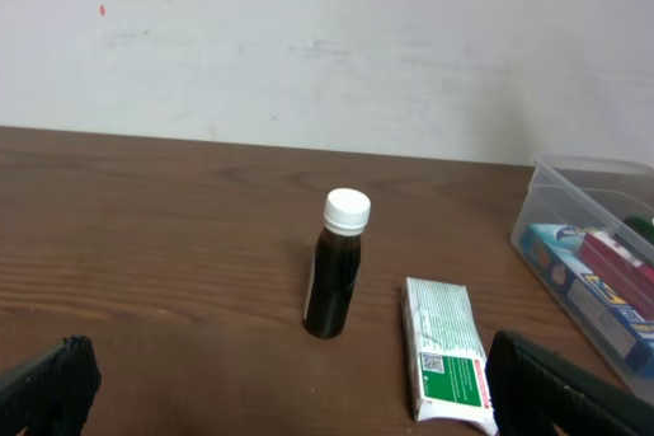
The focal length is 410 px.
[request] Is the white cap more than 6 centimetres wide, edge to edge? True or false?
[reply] false
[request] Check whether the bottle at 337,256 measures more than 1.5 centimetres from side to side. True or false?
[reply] true
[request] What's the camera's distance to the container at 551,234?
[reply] 38.2 centimetres
